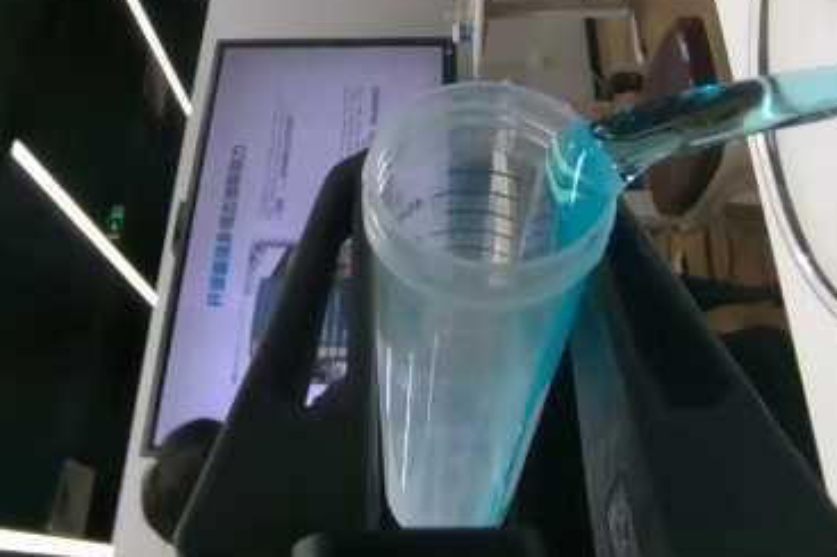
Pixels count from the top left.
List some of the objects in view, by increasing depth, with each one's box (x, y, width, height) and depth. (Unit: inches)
- brown stool: [639, 16, 87, 207]; 46.1 in
- large display screen: [146, 41, 309, 407]; 129.7 in

